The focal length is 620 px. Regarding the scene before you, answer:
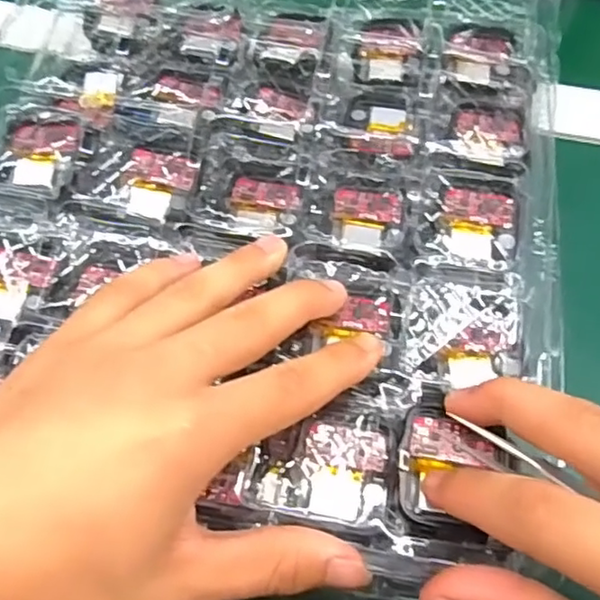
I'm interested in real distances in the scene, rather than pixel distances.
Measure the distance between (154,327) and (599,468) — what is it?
0.144 metres

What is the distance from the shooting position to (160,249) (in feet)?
0.875

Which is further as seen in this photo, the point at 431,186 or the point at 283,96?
the point at 283,96

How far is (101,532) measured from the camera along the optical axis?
0.169m

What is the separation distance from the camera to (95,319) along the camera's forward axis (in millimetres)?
217

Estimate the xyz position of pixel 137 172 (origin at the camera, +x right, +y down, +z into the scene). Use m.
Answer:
(-0.073, -0.057, 0.279)

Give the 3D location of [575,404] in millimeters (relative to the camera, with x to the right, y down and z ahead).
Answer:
(84, 32, 189)

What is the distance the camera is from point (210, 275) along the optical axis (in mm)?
235

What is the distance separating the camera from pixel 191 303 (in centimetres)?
22.2

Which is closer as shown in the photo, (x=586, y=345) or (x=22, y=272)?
(x=22, y=272)

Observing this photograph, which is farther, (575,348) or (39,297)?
(575,348)

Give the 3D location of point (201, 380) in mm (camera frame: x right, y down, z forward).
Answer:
(-32, 26, 199)

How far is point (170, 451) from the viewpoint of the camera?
0.573ft

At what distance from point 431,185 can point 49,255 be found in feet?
0.548

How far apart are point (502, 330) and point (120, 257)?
0.518 ft

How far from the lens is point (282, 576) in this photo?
19.3cm

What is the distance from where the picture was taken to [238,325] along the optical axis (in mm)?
215

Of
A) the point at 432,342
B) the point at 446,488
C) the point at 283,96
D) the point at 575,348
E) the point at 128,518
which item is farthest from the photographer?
the point at 575,348

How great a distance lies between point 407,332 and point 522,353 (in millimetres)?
45

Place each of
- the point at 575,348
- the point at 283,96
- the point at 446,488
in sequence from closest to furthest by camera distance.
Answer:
the point at 446,488 < the point at 283,96 < the point at 575,348

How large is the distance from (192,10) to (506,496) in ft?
0.888

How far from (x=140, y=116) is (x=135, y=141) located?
0.013m

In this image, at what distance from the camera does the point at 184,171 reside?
10.93 inches
